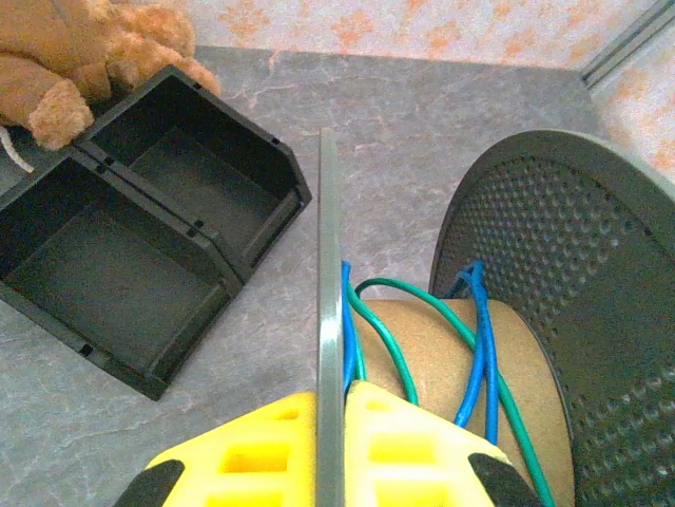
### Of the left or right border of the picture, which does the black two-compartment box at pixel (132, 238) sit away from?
right

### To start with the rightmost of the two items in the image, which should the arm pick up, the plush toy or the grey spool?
the grey spool

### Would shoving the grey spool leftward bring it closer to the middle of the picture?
yes

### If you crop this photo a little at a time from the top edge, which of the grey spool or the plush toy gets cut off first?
the plush toy

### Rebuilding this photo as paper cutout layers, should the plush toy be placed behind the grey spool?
yes

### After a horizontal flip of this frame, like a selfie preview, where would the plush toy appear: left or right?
right

